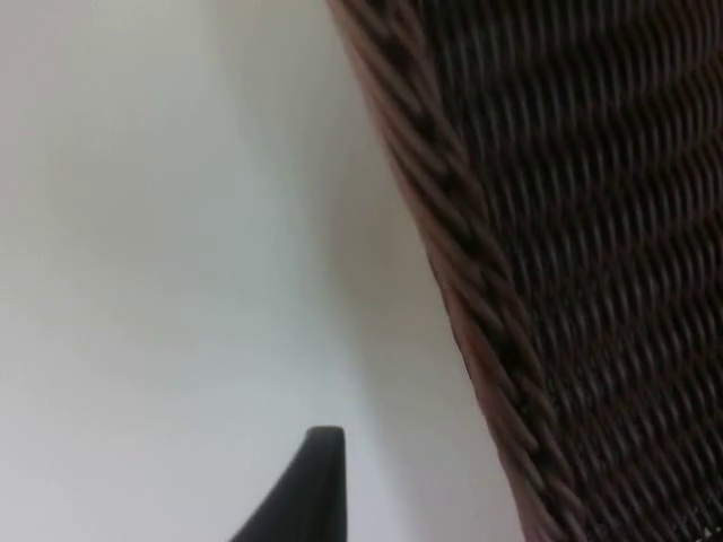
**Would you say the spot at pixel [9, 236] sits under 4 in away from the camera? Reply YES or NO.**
NO.

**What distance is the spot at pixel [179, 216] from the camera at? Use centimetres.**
20.4 cm.

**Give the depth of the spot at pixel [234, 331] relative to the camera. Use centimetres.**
21.1 cm.

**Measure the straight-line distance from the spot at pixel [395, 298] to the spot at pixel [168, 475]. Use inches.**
3.5 in.

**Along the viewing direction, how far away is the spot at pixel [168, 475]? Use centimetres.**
20.7 cm.

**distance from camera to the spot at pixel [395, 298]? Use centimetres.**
22.9 cm.

